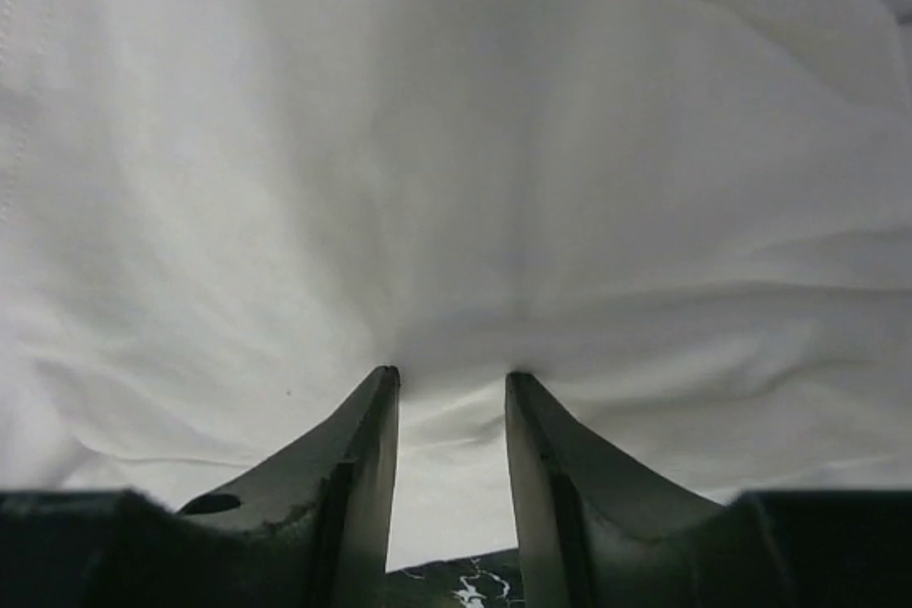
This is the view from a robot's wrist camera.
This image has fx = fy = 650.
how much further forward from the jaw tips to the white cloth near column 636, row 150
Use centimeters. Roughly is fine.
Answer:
1
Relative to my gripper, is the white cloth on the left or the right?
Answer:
right
